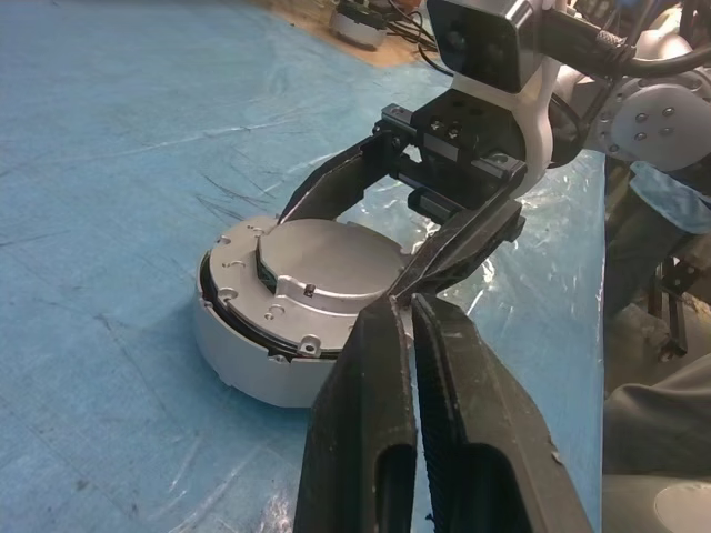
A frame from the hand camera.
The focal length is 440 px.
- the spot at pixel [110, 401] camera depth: 14.8 cm
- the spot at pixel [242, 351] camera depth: 14.7 cm
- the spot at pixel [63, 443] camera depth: 13.4 cm
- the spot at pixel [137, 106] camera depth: 31.0 cm
